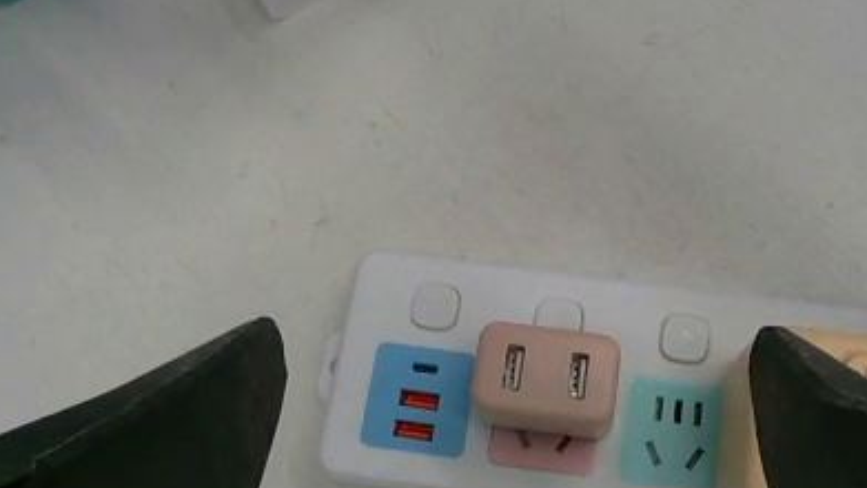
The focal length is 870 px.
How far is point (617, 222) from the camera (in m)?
0.332
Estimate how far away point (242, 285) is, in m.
0.332
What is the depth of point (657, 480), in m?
0.272
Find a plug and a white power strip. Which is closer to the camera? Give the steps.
Plug: pixel (542, 380), depth ≈ 24.0 cm
White power strip: pixel (420, 313), depth ≈ 29.1 cm
Compare the depths: 24.0 < 29.1
Closer to the camera: plug
